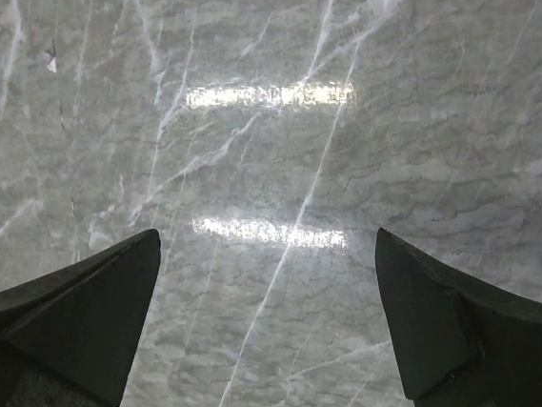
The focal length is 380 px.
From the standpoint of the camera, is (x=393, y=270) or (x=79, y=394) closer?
(x=79, y=394)

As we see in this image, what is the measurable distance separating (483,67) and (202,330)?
0.228 meters

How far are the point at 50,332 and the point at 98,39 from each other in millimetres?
224

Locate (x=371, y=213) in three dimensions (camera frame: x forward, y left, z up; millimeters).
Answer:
(196, -53, -5)

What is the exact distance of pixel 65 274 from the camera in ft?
0.318

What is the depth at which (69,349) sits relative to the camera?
3.47 inches

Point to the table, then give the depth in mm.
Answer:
(280, 147), 209 mm

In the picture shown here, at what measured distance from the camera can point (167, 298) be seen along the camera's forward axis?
0.269 metres

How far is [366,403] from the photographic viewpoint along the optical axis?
0.222 metres

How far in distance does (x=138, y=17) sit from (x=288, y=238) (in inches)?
6.48

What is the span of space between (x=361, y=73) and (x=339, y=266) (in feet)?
0.339

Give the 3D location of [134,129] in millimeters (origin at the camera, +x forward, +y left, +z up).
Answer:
(249, 91, 49)

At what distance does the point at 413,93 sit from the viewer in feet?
0.575

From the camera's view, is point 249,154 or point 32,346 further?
point 249,154

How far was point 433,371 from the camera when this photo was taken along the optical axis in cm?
9.2

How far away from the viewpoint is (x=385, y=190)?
191 millimetres

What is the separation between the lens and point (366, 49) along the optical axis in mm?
180

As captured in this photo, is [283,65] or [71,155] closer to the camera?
[283,65]
